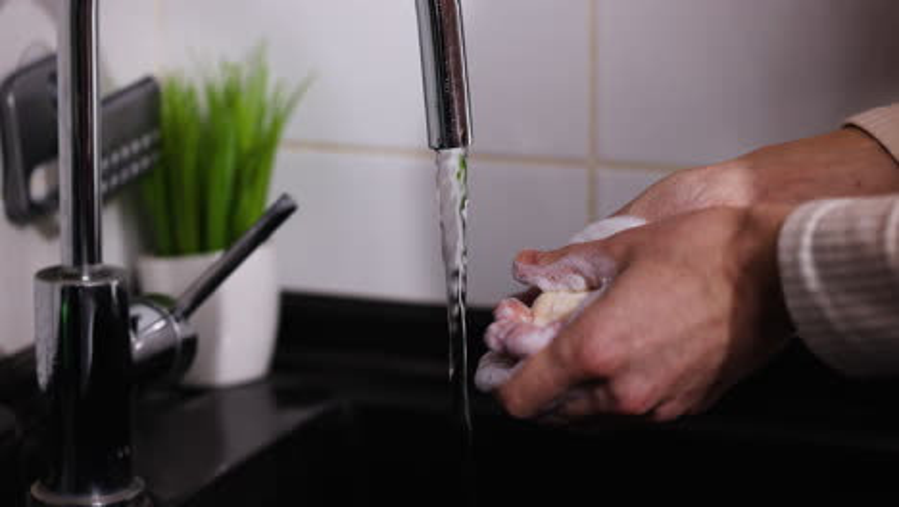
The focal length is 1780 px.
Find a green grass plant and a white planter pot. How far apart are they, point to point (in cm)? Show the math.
Green grass plant: at (216, 156), depth ≈ 142.4 cm
White planter pot: at (225, 315), depth ≈ 142.0 cm
Gap in the image plane ≈ 12.8 cm
Depth gap = 142.4 - 142.0 = 0.4 cm
Total distance = sqrt(gap in the image plane^2 + depth gap^2) = sqrt(12.8^2 + 0.4^2) = 12.8 cm
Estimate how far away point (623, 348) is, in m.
1.05
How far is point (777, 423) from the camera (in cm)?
134.9
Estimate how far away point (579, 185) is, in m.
1.40
